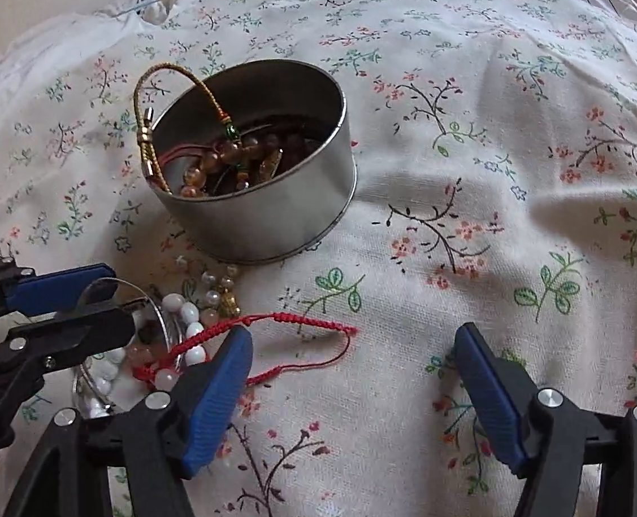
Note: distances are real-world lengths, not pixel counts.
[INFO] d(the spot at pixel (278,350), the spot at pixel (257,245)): 5cm
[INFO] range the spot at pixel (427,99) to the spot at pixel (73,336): 21cm
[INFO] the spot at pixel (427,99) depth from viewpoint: 18cm
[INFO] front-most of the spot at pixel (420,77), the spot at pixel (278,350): the spot at pixel (278,350)
